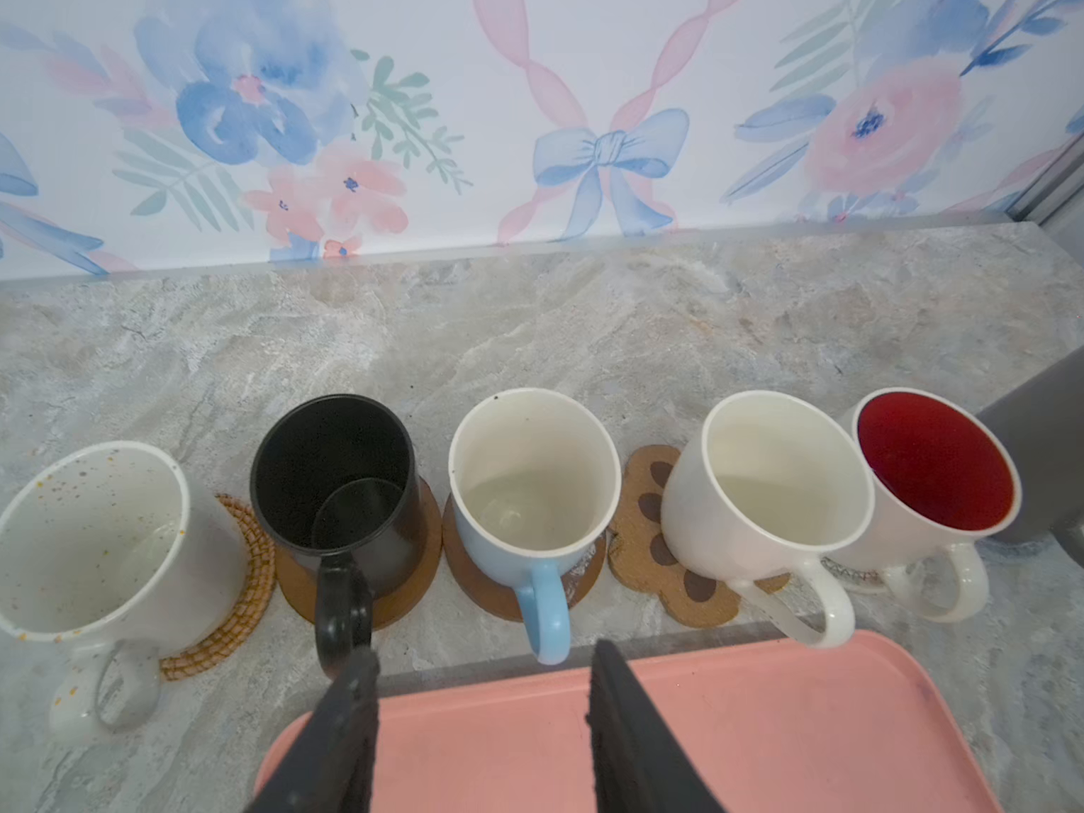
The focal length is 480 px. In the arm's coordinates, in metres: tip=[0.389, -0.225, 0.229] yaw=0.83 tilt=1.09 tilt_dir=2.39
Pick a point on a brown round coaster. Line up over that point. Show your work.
Brown round coaster: at (394, 604)
Going straight down, the gripper lands at: (470, 726)
Error right in the image ≈ -0.047 m
Error up in the image ≈ 0.059 m
Image right, in the arm's axes = (cos(yaw), sin(yaw)) = (cos(0.83), sin(0.83)) = (0.675, 0.738)
Image up, in the arm's axes = (-sin(yaw), cos(yaw)) = (-0.738, 0.675)
Move = error right × image right + error up × image up = -0.047 × (0.675, 0.738) + 0.059 × (-0.738, 0.675) = (-0.075, 0.005) m
Target = tip + move = (0.389, -0.225) + (-0.075, 0.005) = (0.314, -0.220) m
Distance to move = √((-0.075)² + 0.005²) = 0.075 m
Lined up before moving (within 0.02 m)? 0.075 ≥ 0.02, so no
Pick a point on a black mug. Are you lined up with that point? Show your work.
Black mug: at (332, 471)
Going straight down, the gripper lands at: (470, 726)
Error right in the image ≈ -0.087 m
Error up in the image ≈ 0.123 m
Image right, in the arm's axes = (cos(yaw), sin(yaw)) = (cos(0.83), sin(0.83)) = (0.675, 0.738)
Image up, in the arm's axes = (-sin(yaw), cos(yaw)) = (-0.738, 0.675)
Move = error right × image right + error up × image up = -0.087 × (0.675, 0.738) + 0.123 × (-0.738, 0.675) = (-0.149, 0.019) m
Target = tip + move = (0.389, -0.225) + (-0.149, 0.019) = (0.240, -0.206) m
Distance to move = √((-0.149)² + 0.019²) = 0.150 m
Lined up (within 0.02 m)? 0.150 ≥ 0.02, so no
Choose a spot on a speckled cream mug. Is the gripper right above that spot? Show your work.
Speckled cream mug: at (115, 551)
Going straight down, the gripper lands at: (470, 726)
Error right in the image ≈ -0.217 m
Error up in the image ≈ 0.082 m
Image right, in the arm's axes = (cos(yaw), sin(yaw)) = (cos(0.83), sin(0.83)) = (0.675, 0.738)
Image up, in the arm's axes = (-sin(yaw), cos(yaw)) = (-0.738, 0.675)
Move = error right × image right + error up × image up = -0.217 × (0.675, 0.738) + 0.082 × (-0.738, 0.675) = (-0.207, -0.105) m
Target = tip + move = (0.389, -0.225) + (-0.207, -0.105) = (0.182, -0.330) m
Distance to move = √((-0.207)² + (-0.105)²) = 0.232 m
Lined up (within 0.02 m)? 0.232 ≥ 0.02, so no
